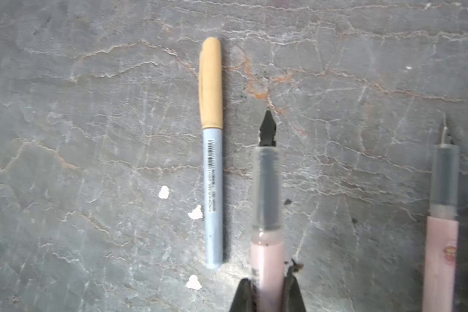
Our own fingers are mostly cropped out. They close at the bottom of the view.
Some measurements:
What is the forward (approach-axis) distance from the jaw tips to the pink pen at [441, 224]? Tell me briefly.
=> 27 mm more.
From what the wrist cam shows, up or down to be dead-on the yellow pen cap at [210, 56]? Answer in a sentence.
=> Go up.
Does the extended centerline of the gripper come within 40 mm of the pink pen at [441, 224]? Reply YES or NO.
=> NO
